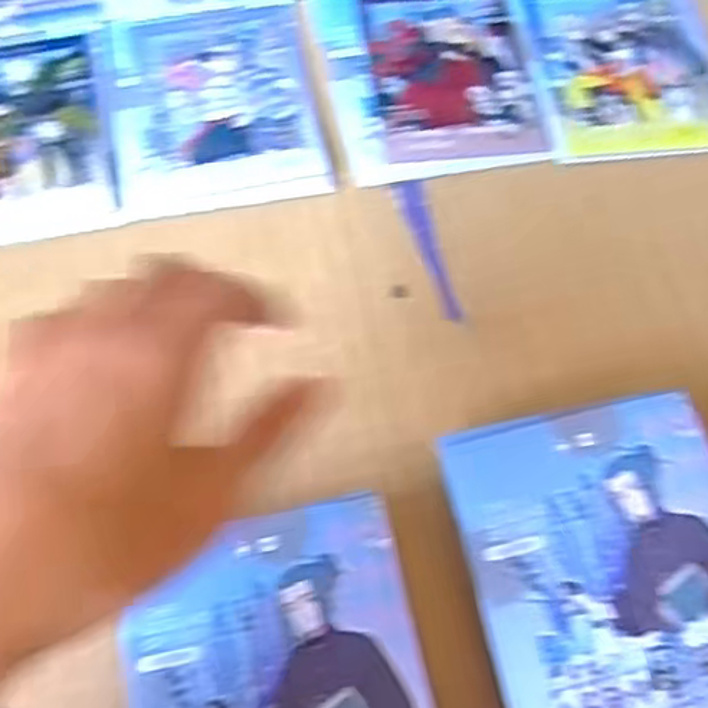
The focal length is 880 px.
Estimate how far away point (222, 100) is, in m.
0.488
